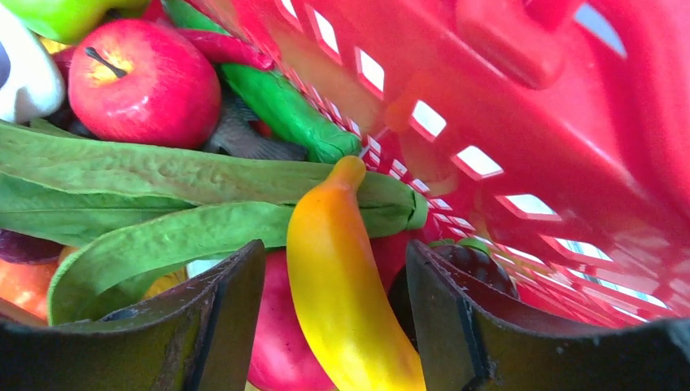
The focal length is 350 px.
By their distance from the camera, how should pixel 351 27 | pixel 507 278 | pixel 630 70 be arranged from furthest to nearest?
pixel 507 278
pixel 351 27
pixel 630 70

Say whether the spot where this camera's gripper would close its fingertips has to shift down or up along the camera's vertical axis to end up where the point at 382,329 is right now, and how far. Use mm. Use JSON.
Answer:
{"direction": "down", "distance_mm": 29}

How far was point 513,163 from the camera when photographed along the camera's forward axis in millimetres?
71

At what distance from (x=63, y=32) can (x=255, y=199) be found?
0.14 m

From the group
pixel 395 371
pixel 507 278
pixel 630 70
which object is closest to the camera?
pixel 630 70

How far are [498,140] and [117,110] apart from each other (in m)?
0.19

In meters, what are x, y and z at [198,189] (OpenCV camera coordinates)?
(-0.072, -0.004, 0.172)

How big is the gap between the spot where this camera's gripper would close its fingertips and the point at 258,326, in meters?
0.06

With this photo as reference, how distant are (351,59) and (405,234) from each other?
131 millimetres

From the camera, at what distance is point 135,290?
0.18 m

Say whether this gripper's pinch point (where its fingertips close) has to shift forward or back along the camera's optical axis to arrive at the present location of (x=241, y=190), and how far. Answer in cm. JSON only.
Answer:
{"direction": "forward", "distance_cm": 2.8}

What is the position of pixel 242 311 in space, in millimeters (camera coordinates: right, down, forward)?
(-33, 36, 113)

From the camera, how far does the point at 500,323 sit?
0.215ft

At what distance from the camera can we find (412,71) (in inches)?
2.80

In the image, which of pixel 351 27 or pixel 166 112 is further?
pixel 166 112

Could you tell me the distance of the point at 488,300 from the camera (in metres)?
0.09

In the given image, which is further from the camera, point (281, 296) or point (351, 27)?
point (281, 296)

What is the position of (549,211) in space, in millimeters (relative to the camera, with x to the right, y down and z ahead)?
(45, 3, 76)

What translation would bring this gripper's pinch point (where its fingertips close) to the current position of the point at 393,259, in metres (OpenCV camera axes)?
(0.031, 0.014, 0.048)

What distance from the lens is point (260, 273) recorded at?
0.456 feet

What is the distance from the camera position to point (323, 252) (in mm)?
134

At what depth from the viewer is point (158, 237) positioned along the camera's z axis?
0.531 feet

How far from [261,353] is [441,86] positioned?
0.502ft

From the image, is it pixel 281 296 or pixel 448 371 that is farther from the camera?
pixel 281 296

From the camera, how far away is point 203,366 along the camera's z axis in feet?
0.26

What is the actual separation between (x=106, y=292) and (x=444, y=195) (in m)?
0.17

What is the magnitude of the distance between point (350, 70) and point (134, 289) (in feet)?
0.54
